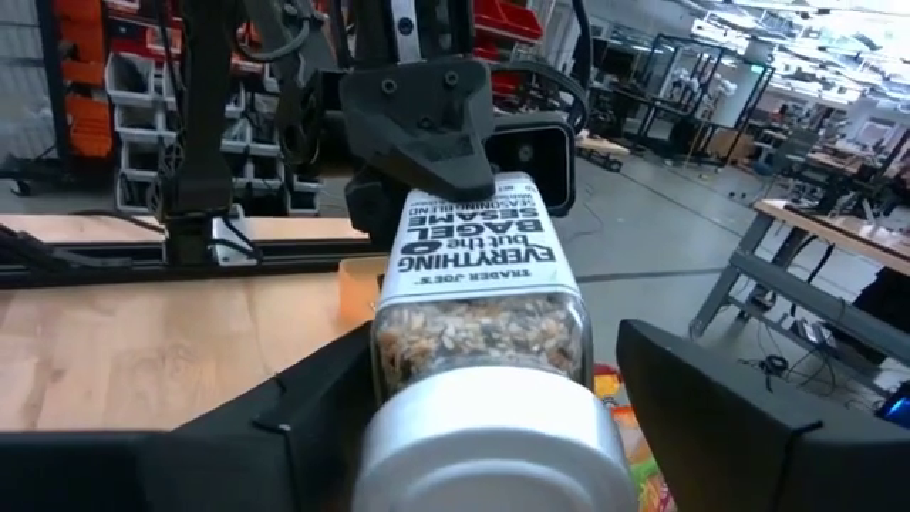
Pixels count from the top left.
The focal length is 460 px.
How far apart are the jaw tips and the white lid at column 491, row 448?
0.046 meters.
